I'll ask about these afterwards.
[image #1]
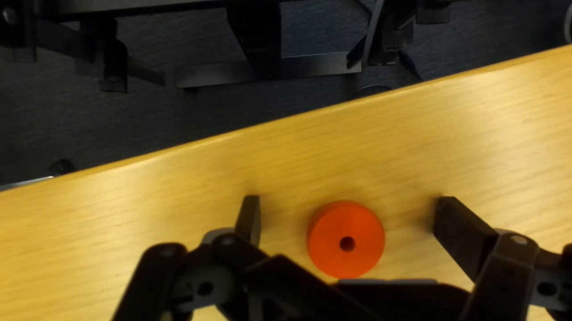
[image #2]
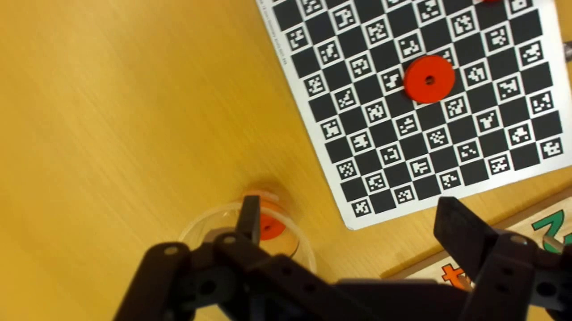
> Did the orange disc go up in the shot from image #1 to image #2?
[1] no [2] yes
[2]
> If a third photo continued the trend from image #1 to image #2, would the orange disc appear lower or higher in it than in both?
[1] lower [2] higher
[2]
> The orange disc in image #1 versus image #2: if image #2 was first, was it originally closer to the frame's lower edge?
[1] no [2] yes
[1]
